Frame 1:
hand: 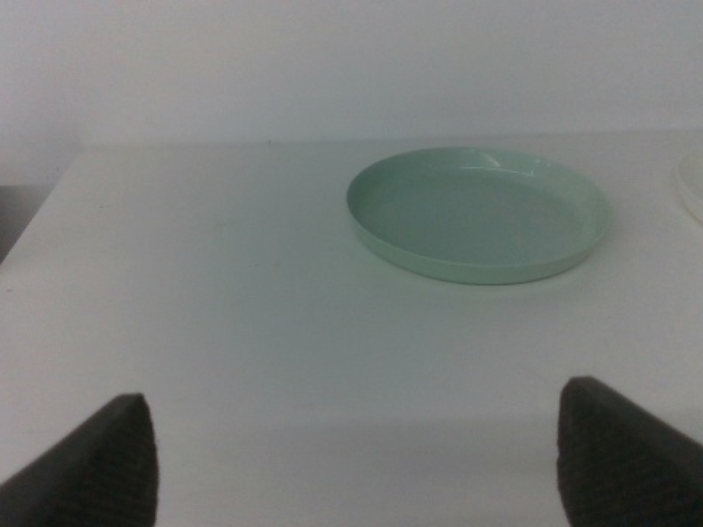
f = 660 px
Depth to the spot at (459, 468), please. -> The spot at (459, 468) appears at a camera distance of 11.8 inches.
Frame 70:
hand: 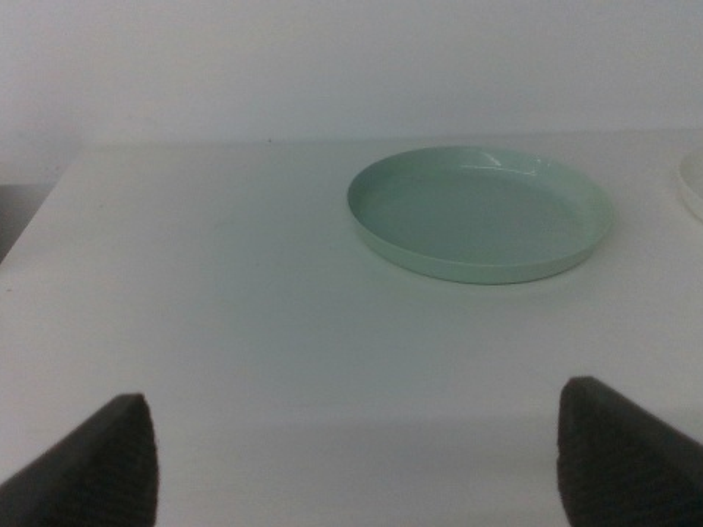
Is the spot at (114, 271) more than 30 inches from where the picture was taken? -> no
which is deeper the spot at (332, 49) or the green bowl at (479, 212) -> Of the spot at (332, 49) and the green bowl at (479, 212), the camera is farther from the spot at (332, 49).
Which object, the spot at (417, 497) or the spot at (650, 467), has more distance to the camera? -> Of the spot at (417, 497) and the spot at (650, 467), the one farther from the camera is the spot at (417, 497).
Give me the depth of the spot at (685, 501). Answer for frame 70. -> In camera coordinates, the spot at (685, 501) has a depth of 3.2 inches.
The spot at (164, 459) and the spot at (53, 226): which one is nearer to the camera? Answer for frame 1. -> In the comparison between the spot at (164, 459) and the spot at (53, 226), the closer to the camera is the spot at (164, 459).
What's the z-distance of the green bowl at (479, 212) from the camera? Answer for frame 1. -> The z-distance from the camera to the green bowl at (479, 212) is 19.9 inches.
